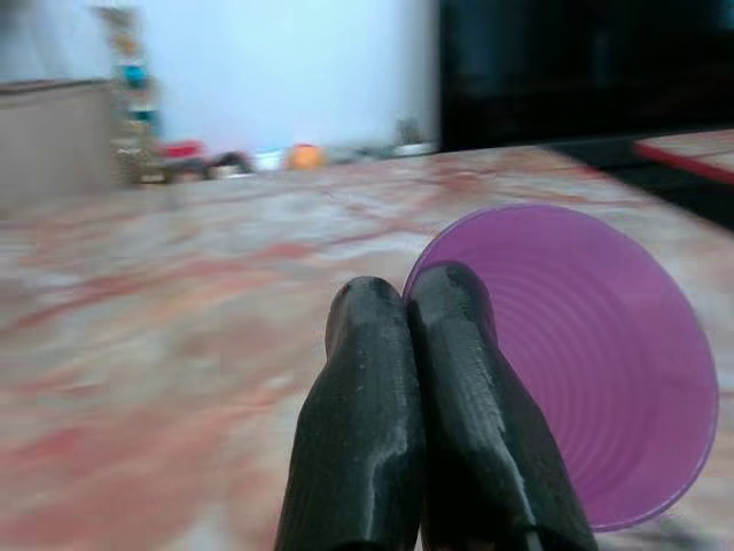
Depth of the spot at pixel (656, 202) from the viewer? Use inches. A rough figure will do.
Somewhere near 21 inches.
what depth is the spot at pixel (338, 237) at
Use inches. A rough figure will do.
It's roughly 20 inches from the lens.
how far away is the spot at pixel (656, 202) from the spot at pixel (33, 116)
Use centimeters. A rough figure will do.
They're about 107 centimeters apart.
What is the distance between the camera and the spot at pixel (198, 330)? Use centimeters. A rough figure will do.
It's roughly 37 centimeters from the lens.
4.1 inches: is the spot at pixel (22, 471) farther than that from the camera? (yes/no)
Yes
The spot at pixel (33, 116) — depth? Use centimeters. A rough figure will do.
Estimated at 90 centimeters.
